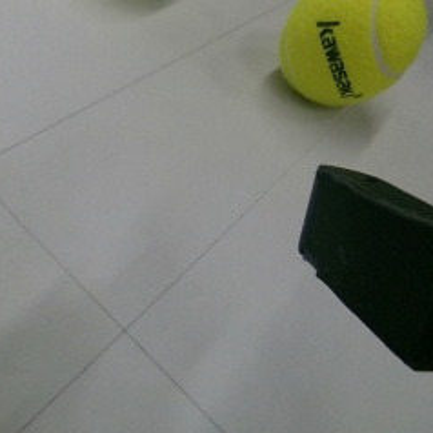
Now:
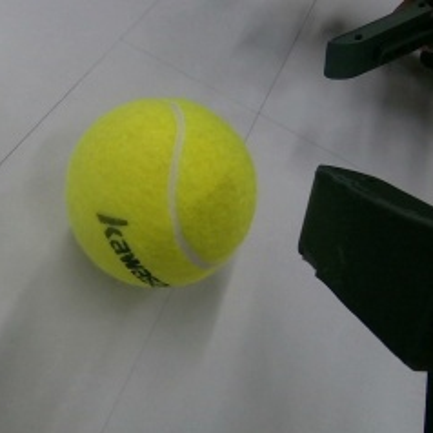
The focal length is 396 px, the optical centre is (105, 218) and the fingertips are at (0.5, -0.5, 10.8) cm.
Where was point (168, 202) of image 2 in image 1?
[371, 10]
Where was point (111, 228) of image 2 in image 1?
[326, 29]
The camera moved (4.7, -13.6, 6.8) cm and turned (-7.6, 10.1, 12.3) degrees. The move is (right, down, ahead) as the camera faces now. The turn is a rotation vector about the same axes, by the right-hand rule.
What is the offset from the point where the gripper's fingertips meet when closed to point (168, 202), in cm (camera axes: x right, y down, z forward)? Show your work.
In image 1: (371, 10)
Lens distortion: small
Corrected for the turn = (371, 10) rotated by (7.6, -10.1, -12.3) degrees = (244, -86)
Disparity in y = -86 − 202 = -288 px
Pixels from centre = -86 − 218 = -304 px
Depth = (focal length × move down − pixels from centre × move ahead) / disparity = (396 × (-13.6) − (-304) × 6.8) / (-288) = (-5385.6 − (-2067.2)) / (-288) = -3318.4 / (-288) = 11.5 cm
Right of the camera = (x − centre x) × depth / focal length = (168 − 105) × 11.5 / 396 = 1.8 cm
Down from the camera = (y − centre y) × depth / focal length = (202 − 218) × 11.5 / 396 = -0.5 cm
Offset = (right, down, depth) − fingertips = (1.8, -0.5, 11.5) − (0.5, -0.5, 10.8) = (1.3, 0.0, 0.7) cm
If I closed now, would that point be between the fingertips? maybe
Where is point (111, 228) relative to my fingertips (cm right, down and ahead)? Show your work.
In image 1: (326, 29)
Lens distortion: small
Corrected for the turn = (326, 29) rotated by (7.6, -10.1, -12.3) degrees = (206, -60)
Disparity in y = -60 − 228 = -288 px
Pixels from centre = -60 − 218 = -278 px
Depth = (focal length × move down − pixels from centre × move ahead) / disparity = (396 × (-13.6) − (-278) × 6.8) / (-288) = (-5385.6 − (-1890.4)) / (-288) = -3495.2 / (-288) = 12.1 cm
Right of the camera = (x − centre x) × depth / focal length = (111 − 105) × 12.1 / 396 = 0.2 cm
Down from the camera = (y − centre y) × depth / focal length = (228 − 218) × 12.1 / 396 = 0.3 cm
Offset = (right, down, depth) − fingertips = (0.2, 0.3, 12.1) − (0.5, -0.5, 10.8) = (-0.3, 0.8, 1.3) cm
If I closed now, would that point be between the fingertips? maybe
